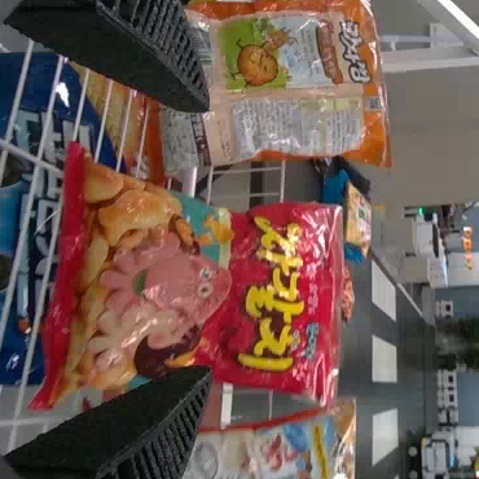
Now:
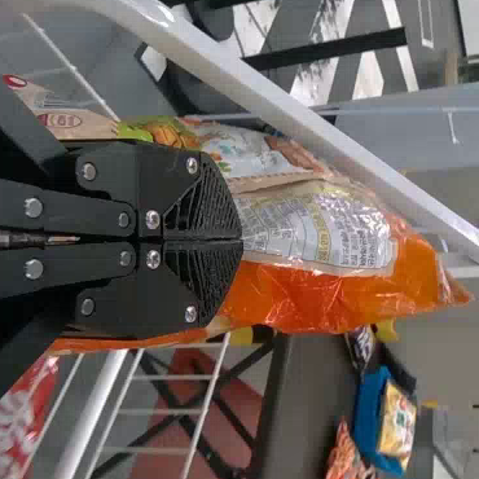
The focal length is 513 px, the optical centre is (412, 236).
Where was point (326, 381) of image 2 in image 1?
[297, 181]
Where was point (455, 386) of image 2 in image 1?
[401, 189]
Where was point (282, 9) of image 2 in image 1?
out of view
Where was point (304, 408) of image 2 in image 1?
hidden
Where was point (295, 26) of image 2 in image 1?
out of view
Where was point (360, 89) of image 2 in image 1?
out of view
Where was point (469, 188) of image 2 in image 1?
out of view
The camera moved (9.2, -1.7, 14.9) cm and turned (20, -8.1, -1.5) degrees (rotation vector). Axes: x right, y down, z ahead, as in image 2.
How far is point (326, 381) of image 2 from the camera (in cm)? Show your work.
Same point in image 1: (297, 181)
Lens distortion: small
With the camera's turn undone = (297, 181) rotated by (-20, 8.1, 1.5) degrees = (369, 360)
Shift in x = 369 − 326 = 43 px
Pixels from centre = 369 − 412 = -43 px
Depth = (focal length × move right − pixels from centre × move ahead) / shift = (513 × 9.2 − (-43) × 14.9) / 43 = (4719.6 − (-640.7)) / 43 = 5360.3 / 43 = 124.7 cm
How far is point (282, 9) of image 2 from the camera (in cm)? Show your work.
Same point in image 1: out of view, so can't triangulate
Estimated depth ≈ 291.3 cm
